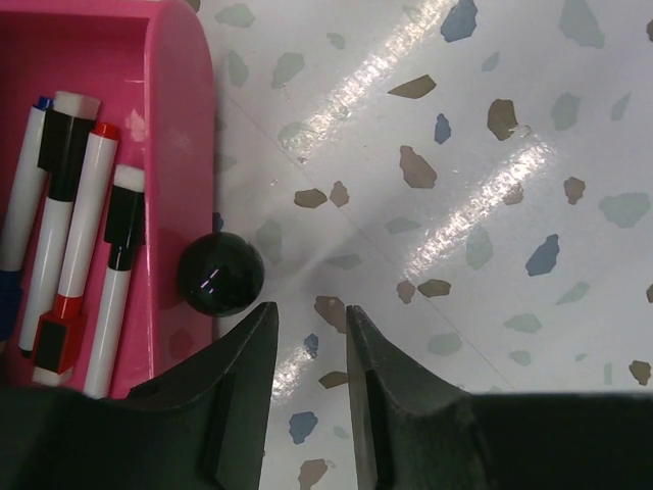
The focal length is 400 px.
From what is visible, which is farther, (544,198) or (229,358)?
(544,198)

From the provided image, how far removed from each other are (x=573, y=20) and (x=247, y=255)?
153 mm

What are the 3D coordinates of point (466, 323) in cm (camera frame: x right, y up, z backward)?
(5.9, -3.3, -17.6)

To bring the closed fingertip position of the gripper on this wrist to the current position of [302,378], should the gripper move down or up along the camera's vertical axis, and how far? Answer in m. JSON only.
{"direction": "down", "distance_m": 0.036}

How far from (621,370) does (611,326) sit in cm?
2.2

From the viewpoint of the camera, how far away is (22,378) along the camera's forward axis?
172 mm

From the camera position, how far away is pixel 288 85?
163mm

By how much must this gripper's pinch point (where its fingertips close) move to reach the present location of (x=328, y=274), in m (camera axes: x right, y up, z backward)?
(0.006, 0.013, -0.028)

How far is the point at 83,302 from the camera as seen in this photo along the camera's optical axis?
0.554ft

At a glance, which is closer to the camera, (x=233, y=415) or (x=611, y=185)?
(x=233, y=415)

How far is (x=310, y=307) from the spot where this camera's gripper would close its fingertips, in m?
0.031

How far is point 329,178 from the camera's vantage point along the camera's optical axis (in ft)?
0.553

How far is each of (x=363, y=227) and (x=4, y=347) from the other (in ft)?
0.534

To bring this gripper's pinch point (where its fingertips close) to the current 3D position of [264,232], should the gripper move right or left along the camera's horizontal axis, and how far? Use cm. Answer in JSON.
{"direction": "left", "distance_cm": 2.2}

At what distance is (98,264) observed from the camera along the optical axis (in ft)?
0.543

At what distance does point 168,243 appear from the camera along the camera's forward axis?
0.127 metres

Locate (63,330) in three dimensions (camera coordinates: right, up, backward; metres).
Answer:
(-0.109, -0.033, -0.160)

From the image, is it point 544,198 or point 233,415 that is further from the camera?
point 544,198

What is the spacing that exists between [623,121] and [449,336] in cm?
11.2

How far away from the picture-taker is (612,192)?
0.162 meters

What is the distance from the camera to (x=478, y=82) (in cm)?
15.8

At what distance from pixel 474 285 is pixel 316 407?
0.093 metres

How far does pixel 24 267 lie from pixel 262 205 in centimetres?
10.3

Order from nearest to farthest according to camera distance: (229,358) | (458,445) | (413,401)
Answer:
(458,445) < (413,401) < (229,358)

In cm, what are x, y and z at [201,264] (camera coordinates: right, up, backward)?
(-4.4, -0.6, -13.4)

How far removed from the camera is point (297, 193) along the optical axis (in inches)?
6.71

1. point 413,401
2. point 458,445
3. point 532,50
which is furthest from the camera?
point 532,50
